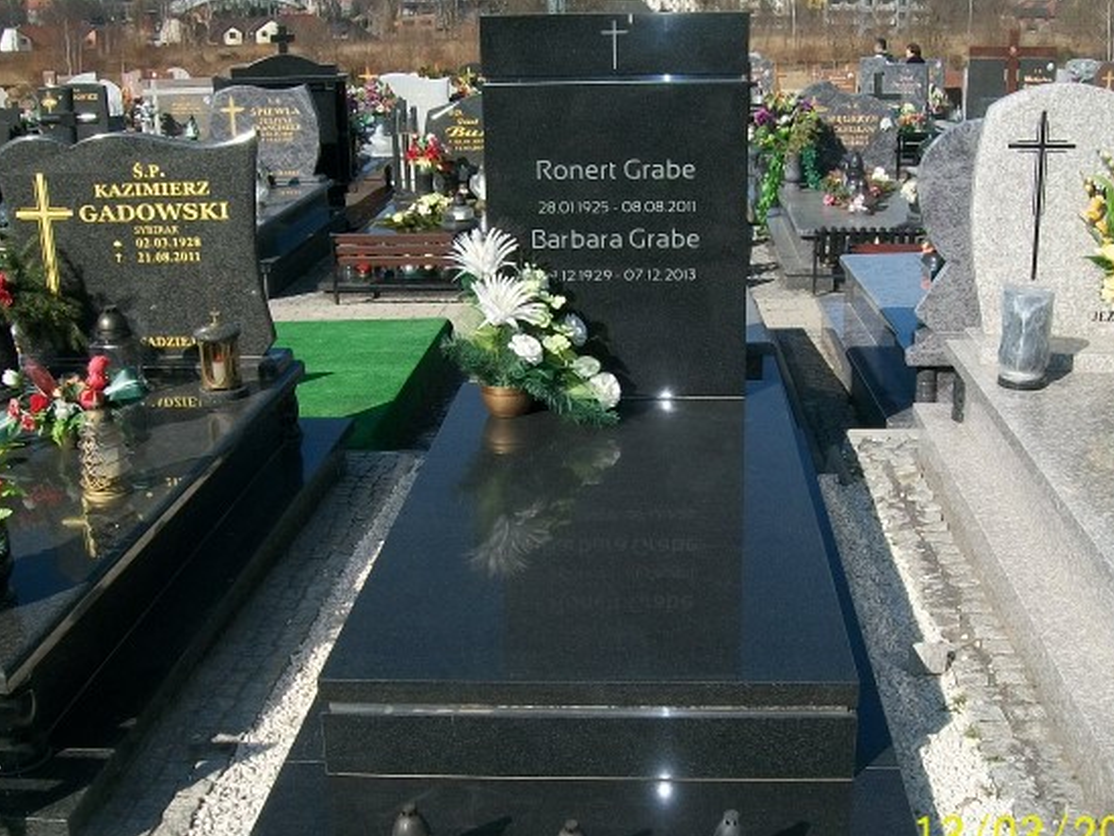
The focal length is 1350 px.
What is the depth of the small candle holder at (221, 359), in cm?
388.1
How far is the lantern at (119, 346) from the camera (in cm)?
398.3
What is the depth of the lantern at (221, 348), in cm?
388.1
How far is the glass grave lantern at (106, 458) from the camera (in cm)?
341.9
